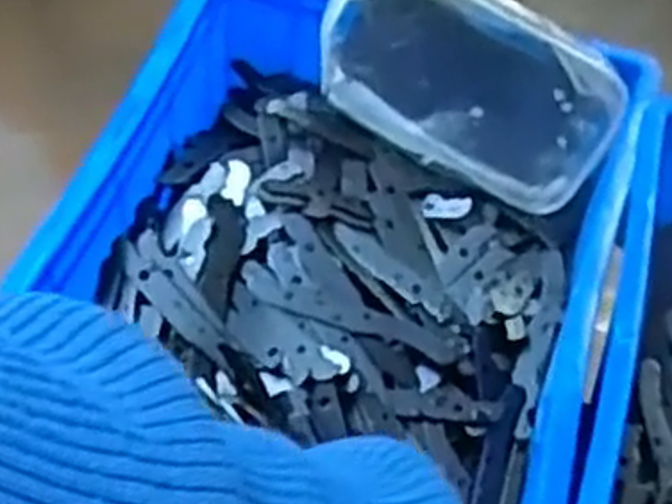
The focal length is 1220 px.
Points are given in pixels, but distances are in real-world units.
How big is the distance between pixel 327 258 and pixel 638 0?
1.41 metres

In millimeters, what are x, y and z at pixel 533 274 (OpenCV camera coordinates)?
(123, 14, 751)

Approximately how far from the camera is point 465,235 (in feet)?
2.48

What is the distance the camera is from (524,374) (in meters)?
0.70

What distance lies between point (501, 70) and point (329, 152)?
121 mm

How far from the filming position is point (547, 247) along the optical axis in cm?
76.2

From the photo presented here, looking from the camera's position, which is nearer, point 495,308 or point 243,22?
point 495,308

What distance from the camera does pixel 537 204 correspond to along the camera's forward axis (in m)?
0.79

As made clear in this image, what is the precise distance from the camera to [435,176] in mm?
791

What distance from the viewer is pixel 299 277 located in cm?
71.4

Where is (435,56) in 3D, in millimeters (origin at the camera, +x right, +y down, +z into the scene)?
(62, -123, 767)

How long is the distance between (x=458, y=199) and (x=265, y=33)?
0.574ft

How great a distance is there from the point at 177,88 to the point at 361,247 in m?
0.15

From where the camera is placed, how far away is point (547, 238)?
78.8 cm

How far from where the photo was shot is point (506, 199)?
0.79 m

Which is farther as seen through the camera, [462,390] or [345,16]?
[345,16]

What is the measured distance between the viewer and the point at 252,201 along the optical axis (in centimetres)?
73.7

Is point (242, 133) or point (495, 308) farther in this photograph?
point (242, 133)

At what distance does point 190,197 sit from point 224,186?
0.03 meters

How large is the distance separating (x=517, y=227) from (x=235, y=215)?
18.9 centimetres

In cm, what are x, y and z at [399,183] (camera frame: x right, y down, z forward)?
(4.0, -4.4, 77.7)
